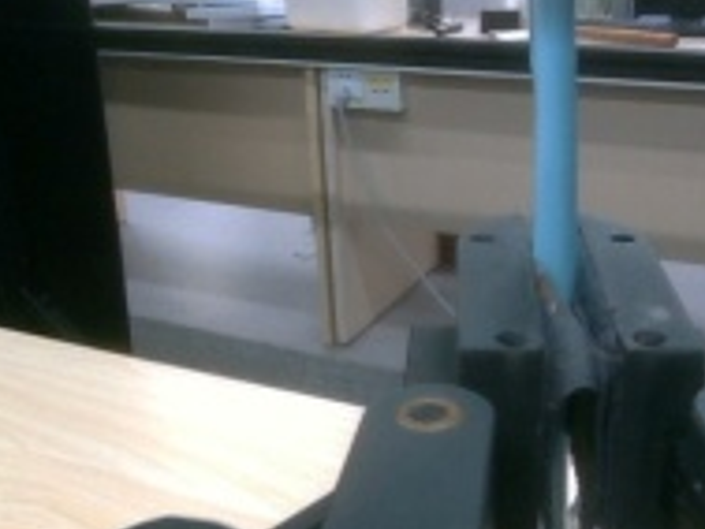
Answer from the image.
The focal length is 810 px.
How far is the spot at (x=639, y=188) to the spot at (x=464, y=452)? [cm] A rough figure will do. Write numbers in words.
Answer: one hundred fifty-three centimetres
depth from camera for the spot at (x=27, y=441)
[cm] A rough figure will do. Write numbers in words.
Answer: fifty-three centimetres
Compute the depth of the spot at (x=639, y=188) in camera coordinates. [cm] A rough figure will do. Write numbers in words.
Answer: one hundred forty-nine centimetres
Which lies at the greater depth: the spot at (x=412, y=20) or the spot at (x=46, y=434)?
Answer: the spot at (x=412, y=20)
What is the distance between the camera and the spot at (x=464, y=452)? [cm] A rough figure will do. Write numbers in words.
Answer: seven centimetres
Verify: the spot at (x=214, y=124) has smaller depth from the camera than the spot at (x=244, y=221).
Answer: yes
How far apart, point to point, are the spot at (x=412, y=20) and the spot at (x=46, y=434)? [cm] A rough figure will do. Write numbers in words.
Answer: one hundred thirty-eight centimetres
